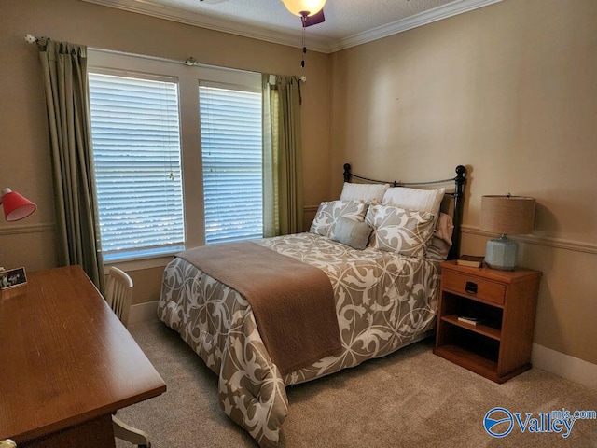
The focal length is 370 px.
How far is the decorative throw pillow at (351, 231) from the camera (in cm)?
303.7
